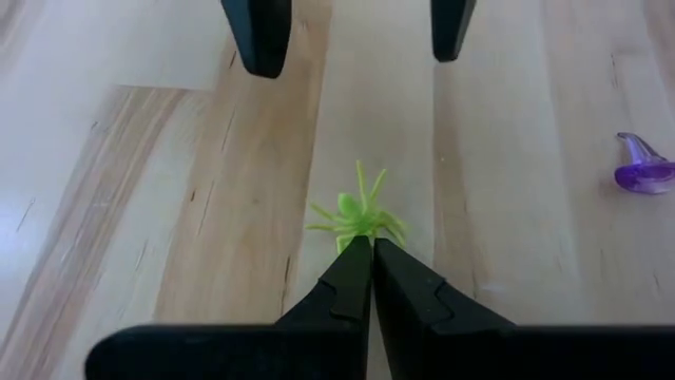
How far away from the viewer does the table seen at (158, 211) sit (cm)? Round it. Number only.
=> 11
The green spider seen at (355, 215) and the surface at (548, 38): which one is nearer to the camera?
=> green spider seen at (355, 215)
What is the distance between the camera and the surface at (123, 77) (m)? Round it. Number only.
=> 0.13
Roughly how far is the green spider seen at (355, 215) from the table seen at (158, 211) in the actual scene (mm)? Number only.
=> 67
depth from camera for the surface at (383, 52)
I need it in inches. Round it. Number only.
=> 5
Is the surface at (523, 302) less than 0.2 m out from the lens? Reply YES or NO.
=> YES
